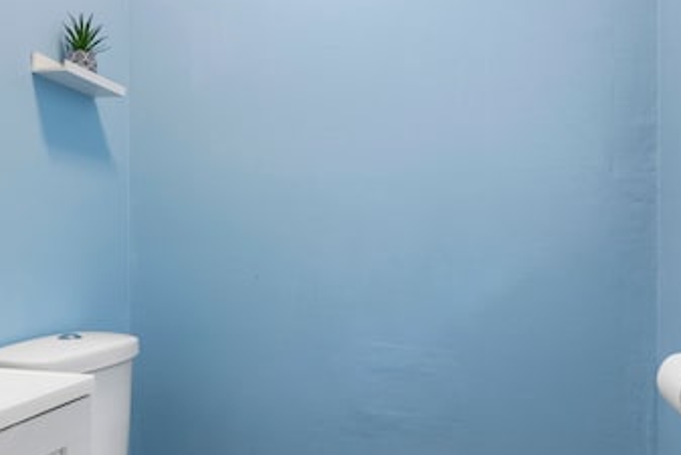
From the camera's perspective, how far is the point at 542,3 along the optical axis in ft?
5.27

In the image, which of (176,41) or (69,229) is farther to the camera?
(176,41)

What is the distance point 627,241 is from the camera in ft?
5.12

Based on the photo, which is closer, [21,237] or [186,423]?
[21,237]

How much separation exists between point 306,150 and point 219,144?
264mm

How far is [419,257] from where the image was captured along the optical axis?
1630 millimetres

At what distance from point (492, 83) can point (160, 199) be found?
0.97m

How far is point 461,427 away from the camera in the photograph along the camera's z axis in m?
1.60

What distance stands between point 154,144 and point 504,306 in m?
1.09

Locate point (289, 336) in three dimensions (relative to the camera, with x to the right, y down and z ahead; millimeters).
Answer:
(-148, 307, 1685)

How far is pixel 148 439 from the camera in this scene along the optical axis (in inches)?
68.5

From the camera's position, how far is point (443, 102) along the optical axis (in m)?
1.63

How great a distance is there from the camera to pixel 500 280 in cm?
160

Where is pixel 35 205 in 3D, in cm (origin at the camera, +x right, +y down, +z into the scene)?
(-75, -5, 138)

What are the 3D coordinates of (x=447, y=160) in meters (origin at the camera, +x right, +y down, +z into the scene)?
(0.26, -0.17, 1.63)

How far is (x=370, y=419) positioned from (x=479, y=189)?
67 cm

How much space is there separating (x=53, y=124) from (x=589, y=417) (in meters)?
1.51

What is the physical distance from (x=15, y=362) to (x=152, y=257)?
665mm

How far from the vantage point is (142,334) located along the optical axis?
5.78ft

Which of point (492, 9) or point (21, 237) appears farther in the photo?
point (492, 9)

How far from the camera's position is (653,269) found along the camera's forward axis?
156 centimetres
